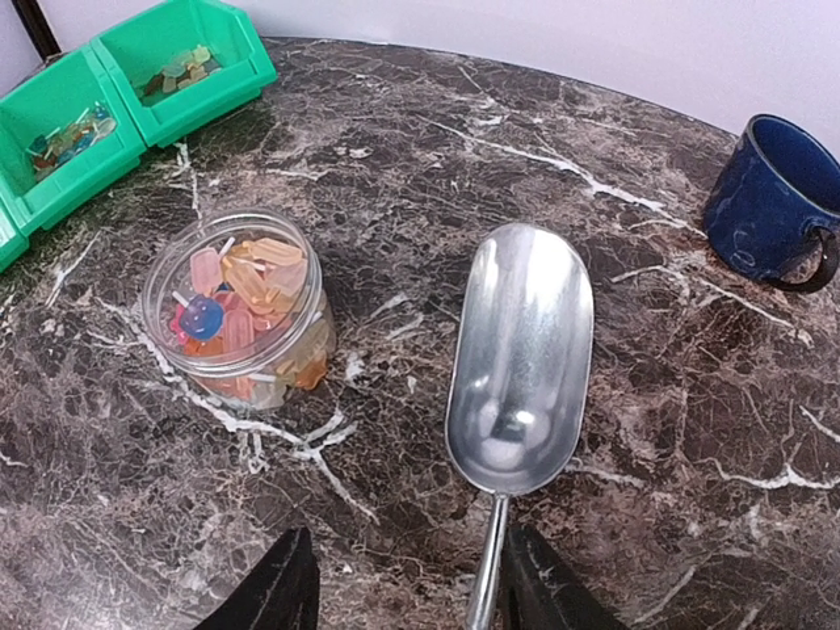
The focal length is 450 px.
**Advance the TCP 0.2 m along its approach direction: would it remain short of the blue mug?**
nope

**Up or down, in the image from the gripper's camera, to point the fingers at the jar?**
up

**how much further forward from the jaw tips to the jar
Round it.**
around 0.11 m

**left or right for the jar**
left

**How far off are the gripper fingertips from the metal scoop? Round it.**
around 0.10 m

